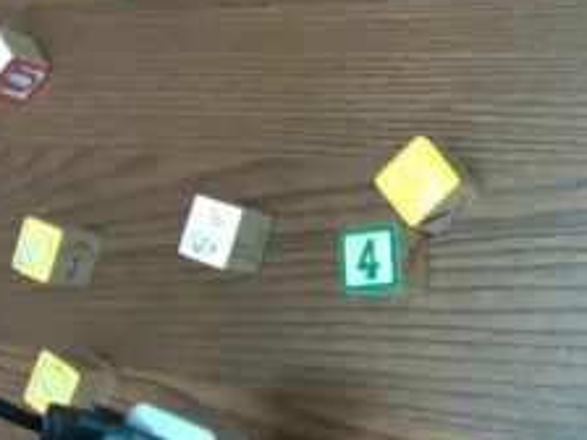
pixel 459,37 range from camera (meters): 0.399
distance from pixel 69,352 to pixel 549,30 (meters): 0.316
distance from pixel 538,111 to pixel 459,37 (meters): 0.055
